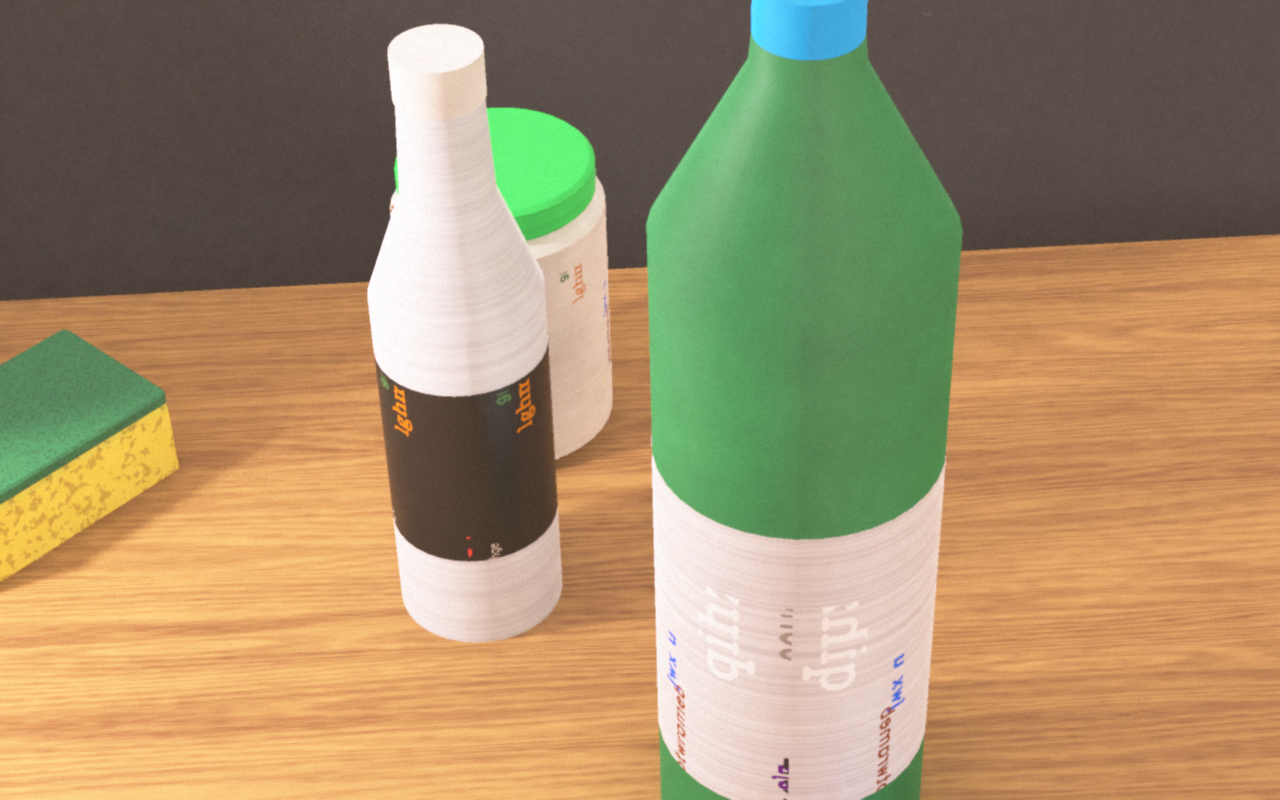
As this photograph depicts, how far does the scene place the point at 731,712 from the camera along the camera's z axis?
732 mm

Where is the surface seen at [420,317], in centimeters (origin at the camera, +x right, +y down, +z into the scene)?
(-7.2, -2.7, 78.4)

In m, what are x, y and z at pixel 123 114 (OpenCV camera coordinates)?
(-0.227, -0.125, 1.050)

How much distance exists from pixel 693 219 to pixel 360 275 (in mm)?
490

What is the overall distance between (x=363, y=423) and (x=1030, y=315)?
28.7 cm

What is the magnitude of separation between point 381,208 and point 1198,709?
0.447m

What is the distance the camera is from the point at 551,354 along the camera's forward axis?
910 millimetres

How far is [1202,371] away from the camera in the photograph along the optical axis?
98.6cm

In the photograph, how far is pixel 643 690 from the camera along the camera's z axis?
0.851 m

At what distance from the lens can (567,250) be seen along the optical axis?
0.887 m

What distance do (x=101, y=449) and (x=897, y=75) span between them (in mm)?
389

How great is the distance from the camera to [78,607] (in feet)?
2.923

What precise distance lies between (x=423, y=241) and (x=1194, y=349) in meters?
0.376

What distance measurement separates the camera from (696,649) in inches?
28.60

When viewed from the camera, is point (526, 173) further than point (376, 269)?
Yes

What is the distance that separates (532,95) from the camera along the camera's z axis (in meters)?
1.056

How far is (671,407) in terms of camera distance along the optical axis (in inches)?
26.70

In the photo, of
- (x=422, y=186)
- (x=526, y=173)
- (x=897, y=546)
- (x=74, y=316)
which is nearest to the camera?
(x=897, y=546)

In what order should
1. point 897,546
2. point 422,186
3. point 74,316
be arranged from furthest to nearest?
point 74,316, point 422,186, point 897,546

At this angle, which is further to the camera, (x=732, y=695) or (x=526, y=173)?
(x=526, y=173)

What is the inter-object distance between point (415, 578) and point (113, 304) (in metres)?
0.253

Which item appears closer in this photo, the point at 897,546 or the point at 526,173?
the point at 897,546

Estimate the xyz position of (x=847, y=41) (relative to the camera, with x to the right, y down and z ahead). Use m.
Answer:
(0.053, -0.092, 0.616)
